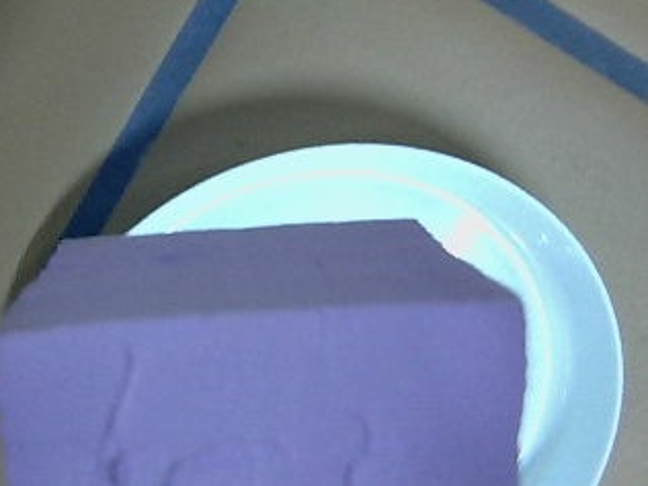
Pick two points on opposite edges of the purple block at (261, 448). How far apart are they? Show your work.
True span ≈ 5.8 cm
Opposite edges: (3, 448), (515, 448)
Span in pixels = 515 − 3 = 512 px
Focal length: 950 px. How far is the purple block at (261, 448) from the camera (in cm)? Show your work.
Depth = focal length × true span ÷ span in pixels = 950 × 5.8 ÷ 512 = 10.8 cm
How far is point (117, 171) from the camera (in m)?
0.279
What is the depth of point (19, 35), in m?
0.261
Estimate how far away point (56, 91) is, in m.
0.267
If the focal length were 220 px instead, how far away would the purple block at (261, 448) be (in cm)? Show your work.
Depth = focal length × true span ÷ span in pixels = 220 × 5.8 ÷ 512 = 2.5 cm
